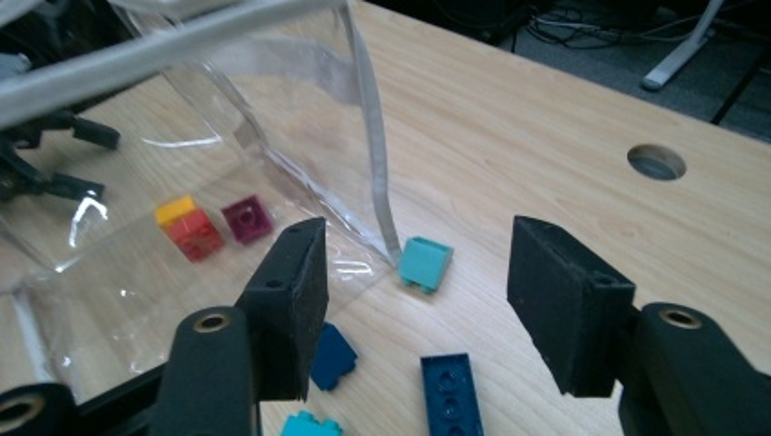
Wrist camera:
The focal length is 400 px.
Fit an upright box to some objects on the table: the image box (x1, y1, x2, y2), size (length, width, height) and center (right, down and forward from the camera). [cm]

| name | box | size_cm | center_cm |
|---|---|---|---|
| turquoise toy brick | [398, 236, 453, 294] | [4.3, 3.2, 3.1] | [3.2, 3.2, 30.0] |

